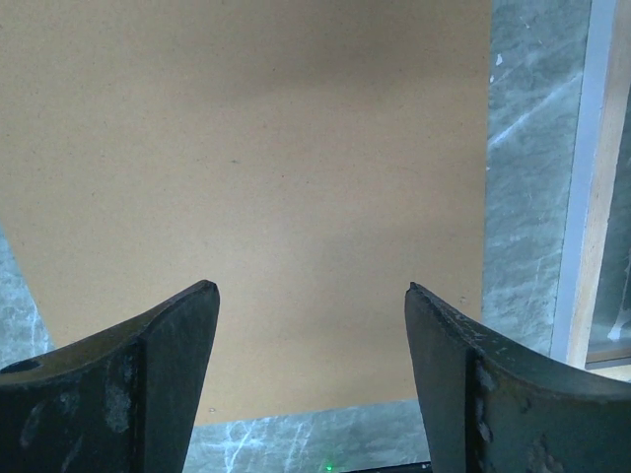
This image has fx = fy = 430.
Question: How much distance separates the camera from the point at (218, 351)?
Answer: The point at (218, 351) sits about 31.2 cm away.

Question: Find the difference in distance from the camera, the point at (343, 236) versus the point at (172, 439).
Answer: 17.1 cm.

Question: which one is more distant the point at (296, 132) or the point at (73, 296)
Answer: The point at (73, 296).

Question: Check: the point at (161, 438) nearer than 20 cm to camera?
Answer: Yes

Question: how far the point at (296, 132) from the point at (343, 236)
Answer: ~7.3 cm

